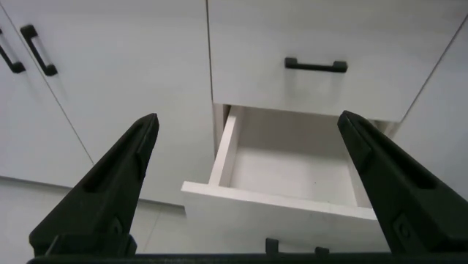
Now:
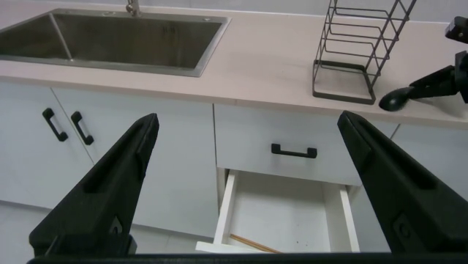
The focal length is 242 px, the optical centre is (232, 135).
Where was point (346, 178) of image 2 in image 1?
[382, 110]
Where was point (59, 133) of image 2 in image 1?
[13, 62]
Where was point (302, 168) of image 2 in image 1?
[324, 96]
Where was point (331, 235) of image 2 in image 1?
[357, 193]
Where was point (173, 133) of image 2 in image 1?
[156, 49]
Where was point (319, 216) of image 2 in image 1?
[341, 173]
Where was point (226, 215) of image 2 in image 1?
[225, 159]
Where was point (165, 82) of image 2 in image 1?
out of view
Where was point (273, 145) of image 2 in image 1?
[287, 60]
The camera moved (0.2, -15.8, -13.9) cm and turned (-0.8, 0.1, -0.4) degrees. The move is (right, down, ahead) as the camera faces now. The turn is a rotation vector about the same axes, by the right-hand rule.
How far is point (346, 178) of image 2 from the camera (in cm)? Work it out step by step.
In image 1: (382, 110)
Lens distortion: small
Corrected for the turn = (382, 110) rotated by (0.8, -0.1, 0.4) degrees = (382, 108)
Disparity in y = 108 - 178 = -70 px
Pixels from centre = 108 - 135 = -27 px
Depth = (focal length * move down - pixels from centre * move ahead) / disparity = (242 * (-15.8) - (-27) * (-13.9)) / (-70) = (-3823.6 - 375.3) / (-70) = -4198.9 / (-70) = 60.0 cm
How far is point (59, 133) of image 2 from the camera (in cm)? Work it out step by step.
In image 1: (13, 62)
Lens distortion: small
Corrected for the turn = (13, 62) rotated by (0.8, -0.1, 0.4) degrees = (12, 57)
Disparity in y = 57 - 133 = -76 px
Pixels from centre = 57 - 135 = -78 px
Depth = (focal length * move down - pixels from centre * move ahead) / disparity = (242 * (-15.8) - (-78) * (-13.9)) / (-76) = (-3823.6 - 1084.2) / (-76) = -4907.8 / (-76) = 64.6 cm
